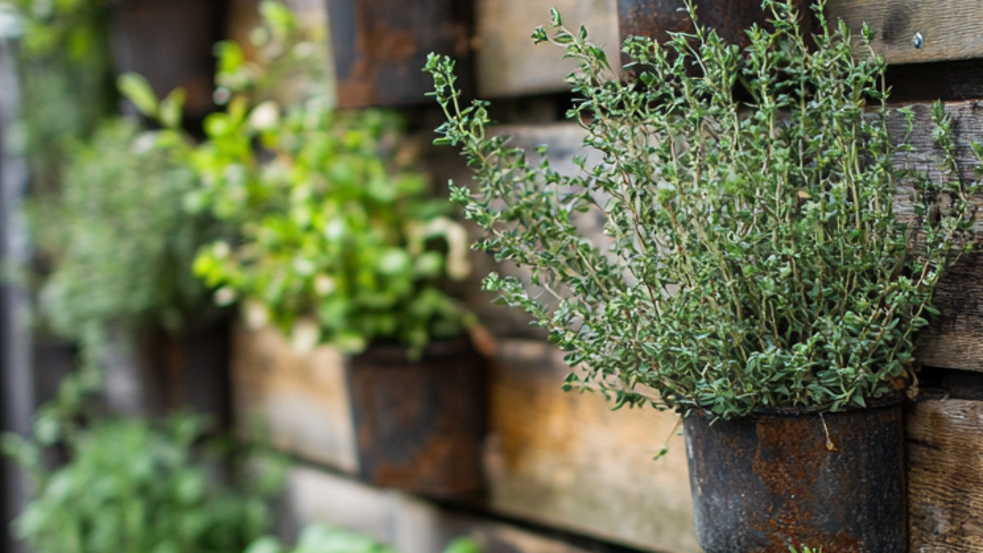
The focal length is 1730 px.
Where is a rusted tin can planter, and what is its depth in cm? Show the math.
Position in the image: (801, 495)
Opposite edges: (690, 482), (907, 507)
Apparent span = sqrt((907 - 690)^2 + (507 - 482)^2) = 218 px
Actual span ≈ 10.8 cm
Depth = focal length * actual span / apparent span = 1730 * 10.8 / 218 = 85.7 cm
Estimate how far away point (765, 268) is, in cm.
83.2
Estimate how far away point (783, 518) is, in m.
0.852
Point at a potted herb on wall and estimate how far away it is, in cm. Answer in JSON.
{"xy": [739, 273], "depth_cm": 85.9}
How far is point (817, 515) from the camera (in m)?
0.854
